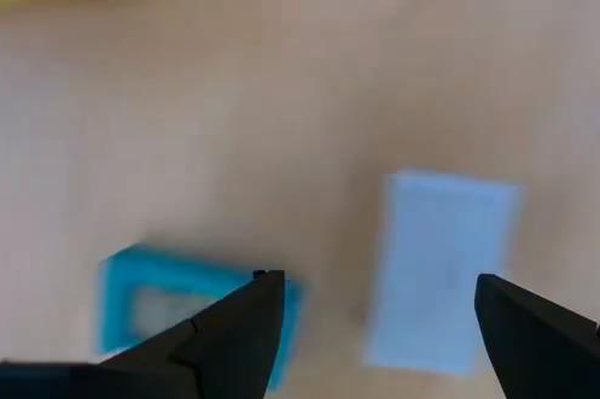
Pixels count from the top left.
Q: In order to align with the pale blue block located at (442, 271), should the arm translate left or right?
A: right
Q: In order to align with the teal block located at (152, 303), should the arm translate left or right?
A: left
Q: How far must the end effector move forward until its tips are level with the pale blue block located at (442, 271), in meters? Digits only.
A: 0.023
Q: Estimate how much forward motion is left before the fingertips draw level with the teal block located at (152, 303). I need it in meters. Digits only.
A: 0.023
